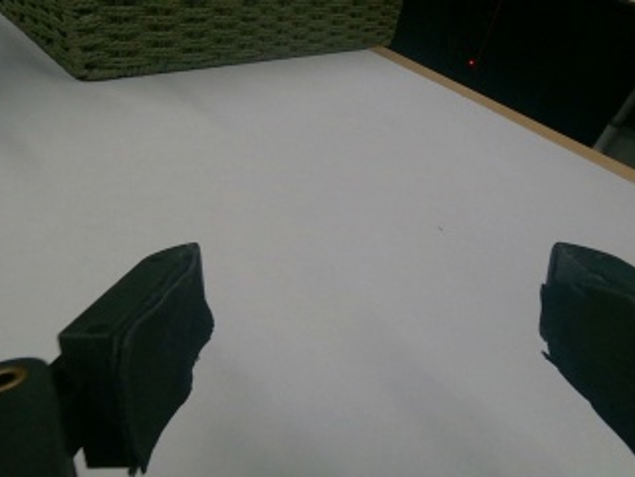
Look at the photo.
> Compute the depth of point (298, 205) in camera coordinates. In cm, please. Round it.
Point (298, 205) has a depth from the camera of 25 cm.
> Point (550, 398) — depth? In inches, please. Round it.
Measured from the camera, point (550, 398) is 7 in away.
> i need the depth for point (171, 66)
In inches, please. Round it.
The camera is separated from point (171, 66) by 14 in.
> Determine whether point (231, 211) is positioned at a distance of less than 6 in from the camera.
nope
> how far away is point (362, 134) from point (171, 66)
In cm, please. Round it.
The segment joining point (171, 66) and point (362, 134) has a length of 17 cm.
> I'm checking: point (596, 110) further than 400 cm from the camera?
nope
